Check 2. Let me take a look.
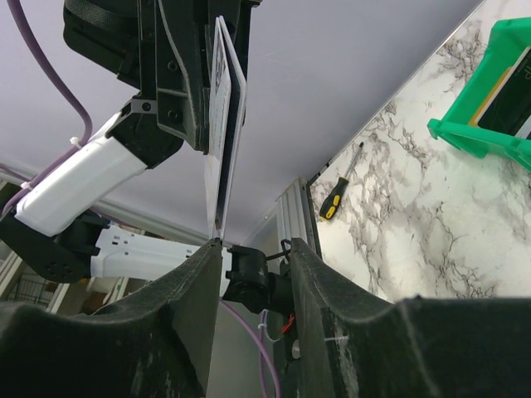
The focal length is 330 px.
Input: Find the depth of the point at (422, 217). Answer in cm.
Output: ~41.2 centimetres
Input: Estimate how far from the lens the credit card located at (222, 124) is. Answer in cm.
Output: ~11.1 centimetres
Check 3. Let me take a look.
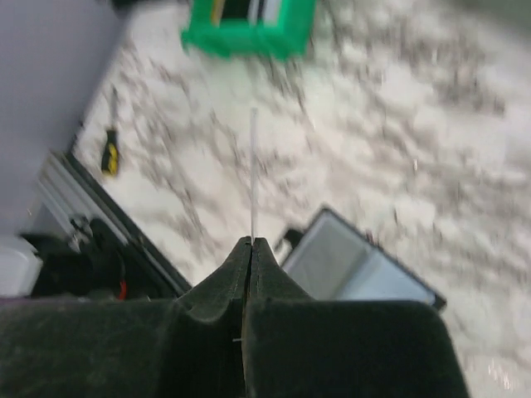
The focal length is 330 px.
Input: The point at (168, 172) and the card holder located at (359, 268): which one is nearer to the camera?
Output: the card holder located at (359, 268)
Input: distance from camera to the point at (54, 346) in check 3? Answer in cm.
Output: ~3.1 centimetres
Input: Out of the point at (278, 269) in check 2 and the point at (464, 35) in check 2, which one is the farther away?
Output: the point at (278, 269) in check 2
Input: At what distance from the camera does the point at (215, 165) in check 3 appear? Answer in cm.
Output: ~45.2 centimetres
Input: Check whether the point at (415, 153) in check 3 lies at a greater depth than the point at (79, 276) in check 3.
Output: nope
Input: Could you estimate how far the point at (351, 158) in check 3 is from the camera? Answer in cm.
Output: ~36.6 centimetres
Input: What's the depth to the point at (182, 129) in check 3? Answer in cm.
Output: ~48.2 centimetres
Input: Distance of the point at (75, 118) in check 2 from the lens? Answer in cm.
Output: ~64.2 centimetres
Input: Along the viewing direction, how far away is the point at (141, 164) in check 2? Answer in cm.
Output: ~34.1 centimetres
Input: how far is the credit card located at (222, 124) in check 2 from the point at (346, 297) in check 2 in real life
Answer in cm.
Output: ~6.9 centimetres
